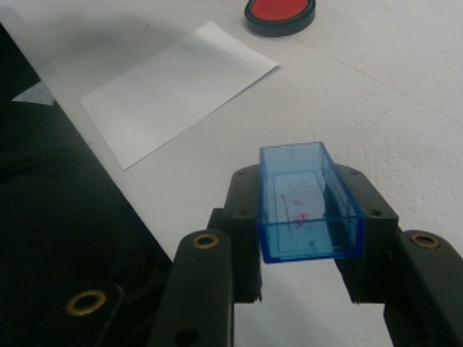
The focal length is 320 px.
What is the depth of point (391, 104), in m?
0.231
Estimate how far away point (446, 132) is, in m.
0.211
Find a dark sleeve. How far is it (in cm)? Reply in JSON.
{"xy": [26, 217], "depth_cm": 22.8}
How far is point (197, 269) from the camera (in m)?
0.062
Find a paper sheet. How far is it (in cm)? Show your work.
Location: (178, 90)
Opposite edges: (101, 135), (241, 42)
Apparent span = √((241 - 101)² + (135 - 42)²) = 168 px
Real span ≈ 15.0 cm
Distance = focal length · real span / apparent span = 320 · 15.0 / 168 = 28.6 cm
